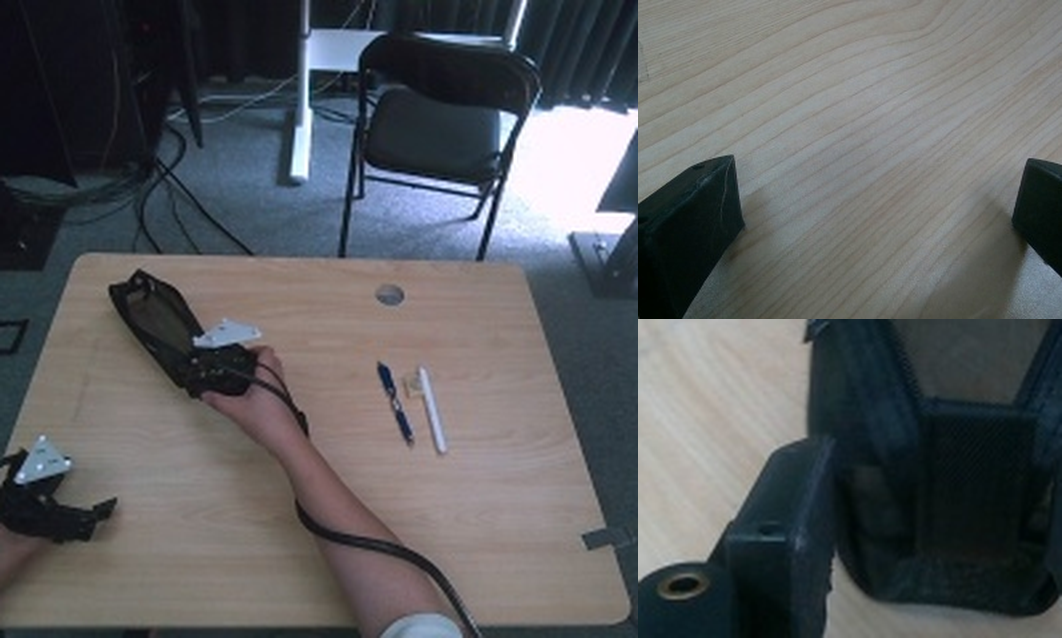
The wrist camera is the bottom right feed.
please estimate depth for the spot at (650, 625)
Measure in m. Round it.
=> Approximately 0.07 meters.
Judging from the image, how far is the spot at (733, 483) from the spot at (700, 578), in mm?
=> Straight line: 128 millimeters.
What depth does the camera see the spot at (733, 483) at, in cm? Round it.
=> Close to 20 centimeters.
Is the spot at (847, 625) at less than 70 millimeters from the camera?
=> No.
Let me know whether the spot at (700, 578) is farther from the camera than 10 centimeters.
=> No.
